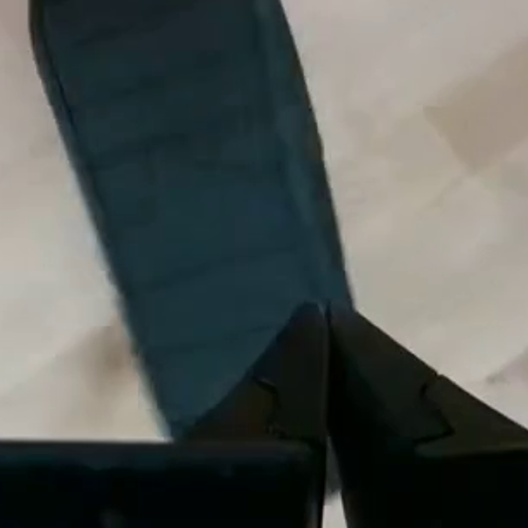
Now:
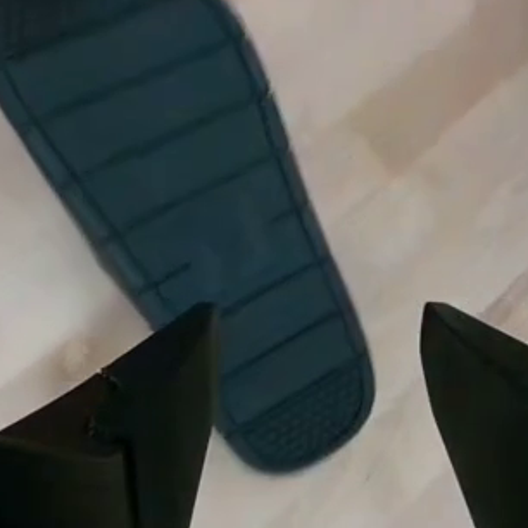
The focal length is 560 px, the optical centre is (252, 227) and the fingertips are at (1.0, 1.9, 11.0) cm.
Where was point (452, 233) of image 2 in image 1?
out of view
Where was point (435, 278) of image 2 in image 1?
[503, 285]
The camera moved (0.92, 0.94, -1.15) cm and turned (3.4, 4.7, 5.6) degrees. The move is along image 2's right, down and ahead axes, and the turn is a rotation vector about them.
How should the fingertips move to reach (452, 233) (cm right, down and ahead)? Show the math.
Same point in image 1: out of view, so can't triangulate
Estimated depth: about 33.4 cm
Right of the camera = (x - centre x) * depth / focal length = (452 - 252) * 33.4 / 560 = 11.9 cm
Down from the camera = (y - centre y) * depth / focal length = (233 - 227) * 33.4 / 560 = 0.4 cm
Offset = (right, down, depth) - fingertips = (11.9, 0.4, 33.4) - (1.0, 1.9, 11.0) = (10.9, -1.5, 22.4) cm
Would closing now pinch that exact spot? no
